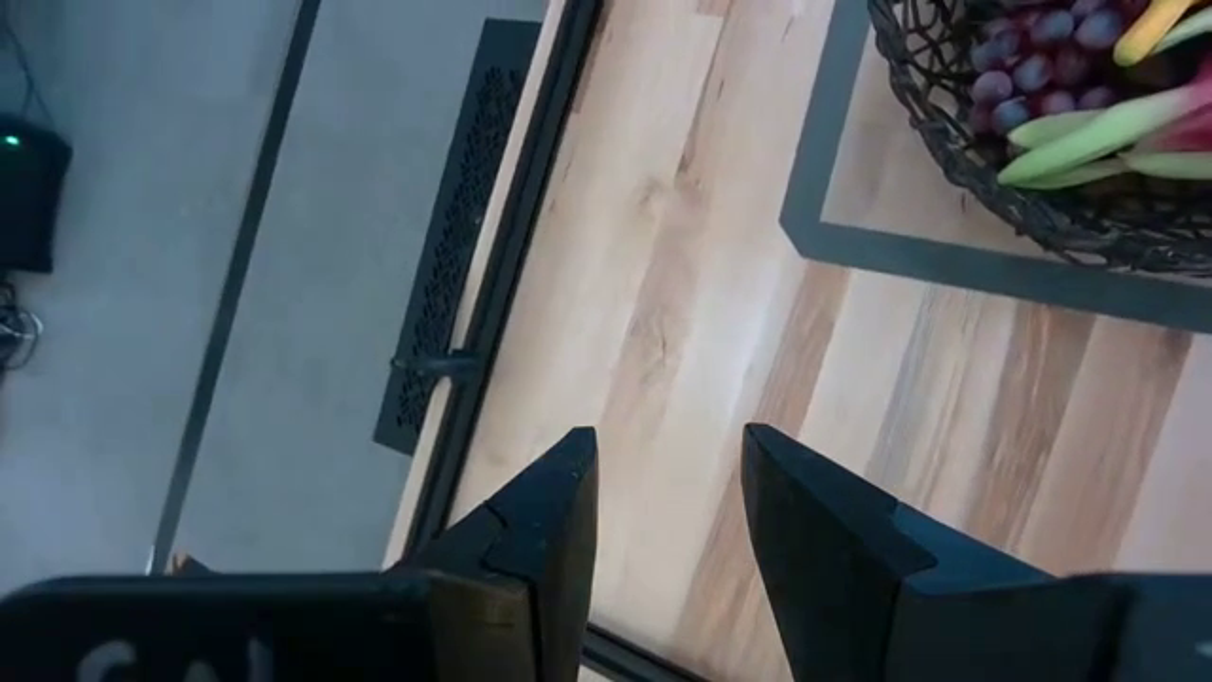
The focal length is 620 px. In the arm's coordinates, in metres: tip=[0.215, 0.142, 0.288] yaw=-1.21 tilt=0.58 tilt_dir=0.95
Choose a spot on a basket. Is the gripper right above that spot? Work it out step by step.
Basket: at (1156, 211)
Where the gripper would land: (794, 432)
Gap right in the picture ≈ 0.193 m
Gap up in the picture ≈ 0.116 m
Picture right, in the arm's axes = (cos(yaw), sin(yaw)) = (cos(-1.21), sin(-1.21)) = (0.353, -0.936)
Picture up, in the arm's axes = (-sin(yaw), cos(yaw)) = (0.936, 0.353)
Move = gap right × picture right + gap up × picture up = 0.193 × (0.353, -0.936) + 0.116 × (0.936, 0.353) = (0.177, -0.140) m
Goal = tip + move = (0.215, 0.142) + (0.177, -0.140) = (0.392, 0.002) m
Distance to move = √(0.177² + (-0.140)²) = 0.226 m
Lined up (within 0.02 m)? 0.226 ≥ 0.02, so no
